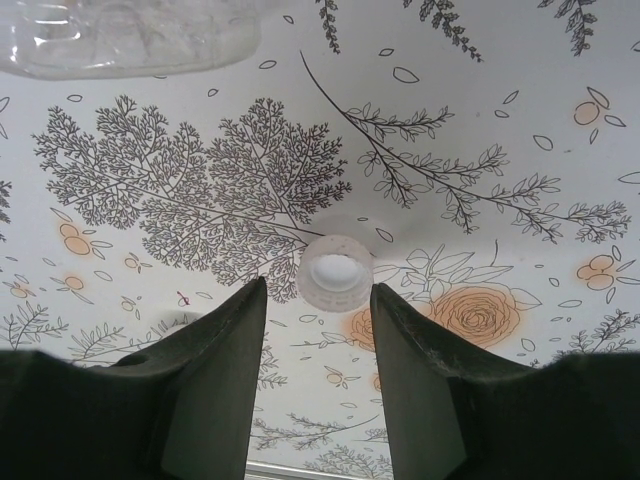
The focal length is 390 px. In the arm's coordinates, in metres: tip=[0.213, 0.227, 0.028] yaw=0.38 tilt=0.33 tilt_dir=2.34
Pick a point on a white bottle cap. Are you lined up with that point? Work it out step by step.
White bottle cap: pixel (335, 273)
Spot straight below the gripper: (321, 271)
Error right in the picture ≈ 0.006 m
Error up in the picture ≈ 0.000 m
Picture right, in the arm's axes = (cos(yaw), sin(yaw)) = (cos(0.38), sin(0.38)) = (0.929, 0.371)
Picture up, in the arm's axes = (-sin(yaw), cos(yaw)) = (-0.371, 0.929)
Move = error right × picture right + error up × picture up = 0.006 × (0.929, 0.371) + 0.000 × (-0.371, 0.929) = (0.006, 0.002) m
Target = tip + move = (0.213, 0.227) + (0.006, 0.002) = (0.219, 0.229) m
Distance to move = √(0.006² + 0.002²) = 0.006 m
Lined up (within 0.02 m)? 0.006 < 0.02, so yes
